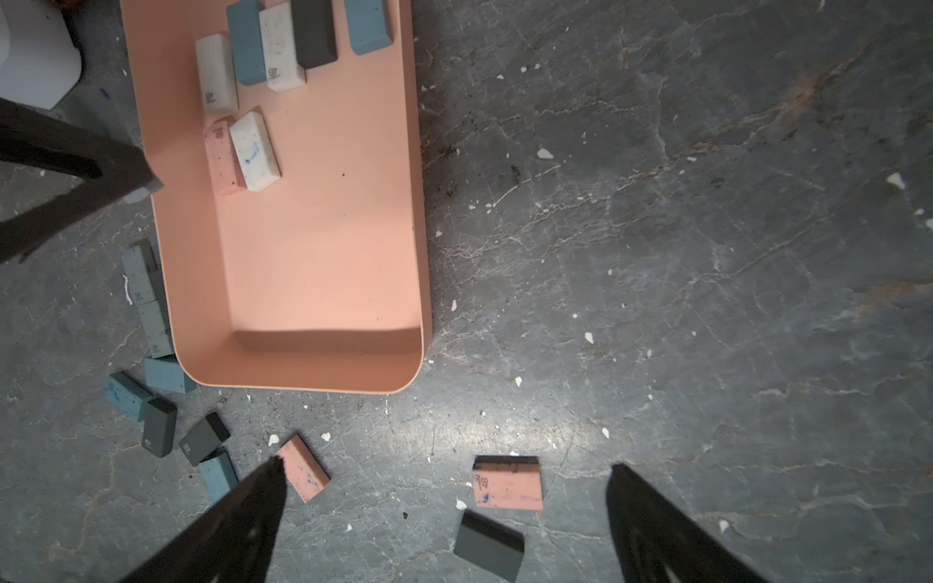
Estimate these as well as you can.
How far must the end effector travel sideways and vertically to aim directly at the white eraser at pixel (212, 47)? I need it in millimeters.
left 173 millimetres, then up 130 millimetres
Is the tool tip left of the pink eraser at pixel (306, 474)? Reply YES or NO.
NO
Do I correct left or right to get aligned with the black block at pixel (490, 545)?
right
Using the camera on the wrist, should the hand be nudged up or down to point right at the black block at pixel (490, 545)?
down
